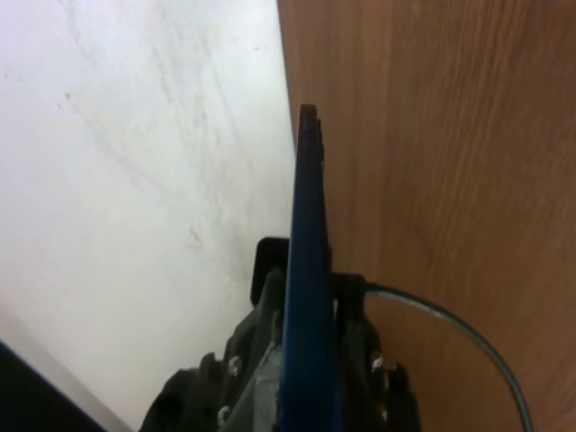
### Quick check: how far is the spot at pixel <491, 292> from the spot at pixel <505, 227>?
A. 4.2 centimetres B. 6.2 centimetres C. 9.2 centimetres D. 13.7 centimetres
C. 9.2 centimetres

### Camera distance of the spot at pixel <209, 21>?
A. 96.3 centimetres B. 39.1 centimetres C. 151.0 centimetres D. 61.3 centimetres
B. 39.1 centimetres

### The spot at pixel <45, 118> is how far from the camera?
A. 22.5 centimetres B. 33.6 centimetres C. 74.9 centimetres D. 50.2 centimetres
B. 33.6 centimetres

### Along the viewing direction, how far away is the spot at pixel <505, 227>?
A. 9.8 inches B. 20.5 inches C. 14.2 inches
C. 14.2 inches

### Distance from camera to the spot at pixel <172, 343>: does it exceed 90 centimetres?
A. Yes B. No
B. No

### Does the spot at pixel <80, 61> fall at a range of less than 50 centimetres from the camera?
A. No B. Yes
B. Yes

